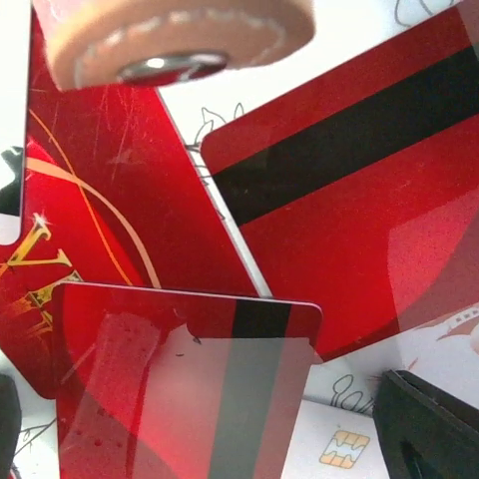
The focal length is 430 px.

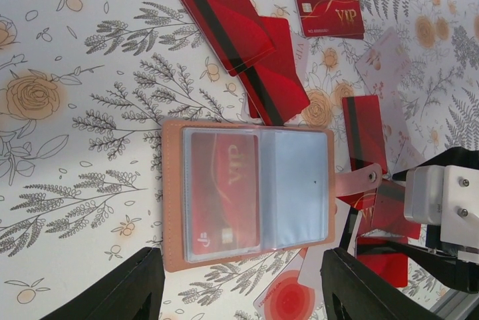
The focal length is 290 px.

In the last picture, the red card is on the right.
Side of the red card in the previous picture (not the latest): right.
